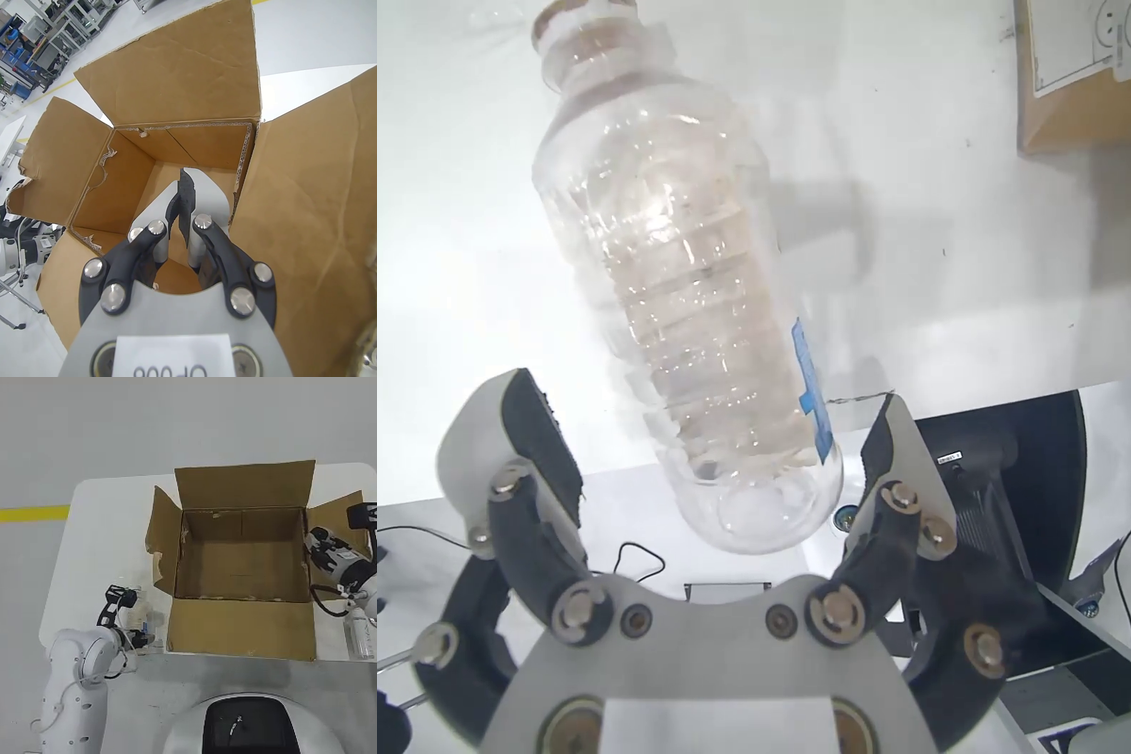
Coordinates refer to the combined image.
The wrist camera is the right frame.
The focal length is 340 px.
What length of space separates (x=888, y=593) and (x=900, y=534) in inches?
0.56

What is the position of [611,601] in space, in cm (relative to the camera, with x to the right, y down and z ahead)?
(-2.5, 3.9, 5.5)

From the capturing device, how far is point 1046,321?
0.157m

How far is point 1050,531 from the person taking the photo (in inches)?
24.15

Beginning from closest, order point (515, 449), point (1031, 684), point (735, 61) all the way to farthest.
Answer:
point (515, 449) → point (735, 61) → point (1031, 684)

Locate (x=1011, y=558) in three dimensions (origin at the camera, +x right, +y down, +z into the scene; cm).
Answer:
(44.6, 31.4, 60.6)

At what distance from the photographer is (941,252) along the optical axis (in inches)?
5.63

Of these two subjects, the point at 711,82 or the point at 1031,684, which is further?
the point at 1031,684

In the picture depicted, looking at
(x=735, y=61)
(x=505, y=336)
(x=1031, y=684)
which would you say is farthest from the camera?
(x=1031, y=684)

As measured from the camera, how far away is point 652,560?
103.1 cm

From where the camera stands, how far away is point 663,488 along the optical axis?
37.64 inches

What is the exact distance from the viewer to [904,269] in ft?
0.475

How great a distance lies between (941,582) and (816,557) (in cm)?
60.4

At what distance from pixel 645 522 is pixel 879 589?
1052 millimetres

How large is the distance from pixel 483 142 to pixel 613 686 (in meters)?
0.173

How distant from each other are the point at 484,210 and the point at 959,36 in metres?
0.186

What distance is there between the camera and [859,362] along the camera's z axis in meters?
0.159

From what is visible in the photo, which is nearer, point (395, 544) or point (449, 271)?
point (449, 271)

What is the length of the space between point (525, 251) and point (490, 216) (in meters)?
0.019

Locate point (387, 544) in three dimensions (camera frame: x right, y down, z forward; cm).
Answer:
(-126.1, 58.1, 95.8)

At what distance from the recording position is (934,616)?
0.073 meters

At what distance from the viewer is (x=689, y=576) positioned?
1.037 meters

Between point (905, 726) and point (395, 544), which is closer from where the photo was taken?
point (905, 726)
